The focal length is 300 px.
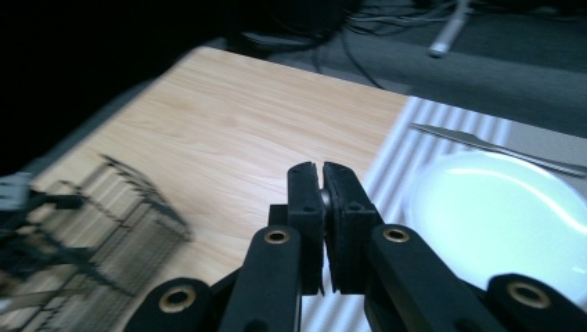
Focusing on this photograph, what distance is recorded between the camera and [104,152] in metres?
0.530

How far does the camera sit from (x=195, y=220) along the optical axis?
421 millimetres

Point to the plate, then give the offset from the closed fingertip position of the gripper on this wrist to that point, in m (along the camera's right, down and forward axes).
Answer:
(499, 213), offset (0.244, 0.052, 0.254)

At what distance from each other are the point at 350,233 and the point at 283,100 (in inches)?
19.50

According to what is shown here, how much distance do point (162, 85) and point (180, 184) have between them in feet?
0.914

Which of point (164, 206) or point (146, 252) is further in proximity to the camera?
point (146, 252)

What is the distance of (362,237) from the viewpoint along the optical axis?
77 mm

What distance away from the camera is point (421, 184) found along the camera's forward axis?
15.40 inches

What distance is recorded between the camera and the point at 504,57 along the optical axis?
1496 millimetres

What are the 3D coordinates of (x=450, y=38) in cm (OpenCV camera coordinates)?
(86.2, -70.0, 163.5)

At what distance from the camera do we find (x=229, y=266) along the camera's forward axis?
14.76 inches

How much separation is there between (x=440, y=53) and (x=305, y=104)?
1373mm

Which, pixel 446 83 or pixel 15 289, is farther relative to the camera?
pixel 446 83

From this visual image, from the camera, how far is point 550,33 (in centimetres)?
156.7

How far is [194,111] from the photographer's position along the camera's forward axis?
56.5 centimetres

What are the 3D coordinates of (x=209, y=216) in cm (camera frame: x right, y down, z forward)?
(-11.7, 7.1, 42.2)

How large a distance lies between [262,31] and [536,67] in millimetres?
1386

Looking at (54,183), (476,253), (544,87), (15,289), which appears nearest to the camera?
(476,253)
